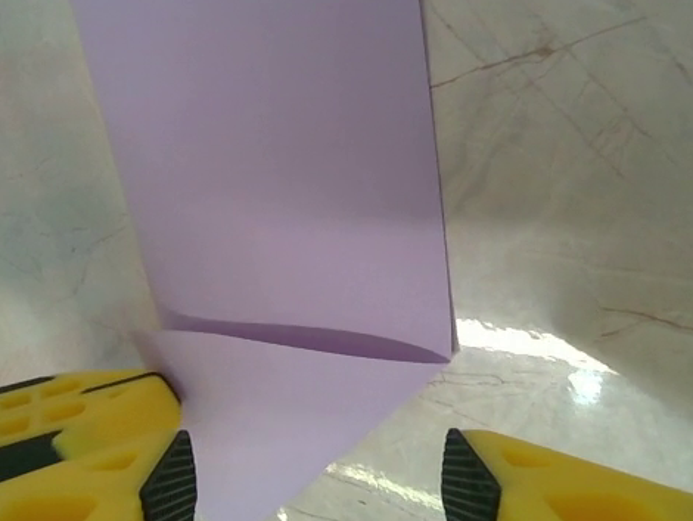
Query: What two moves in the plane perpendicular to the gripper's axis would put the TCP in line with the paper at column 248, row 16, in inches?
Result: 0.6 inches to the left, then 2.4 inches up
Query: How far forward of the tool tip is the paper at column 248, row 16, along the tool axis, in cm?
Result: 6.6 centimetres
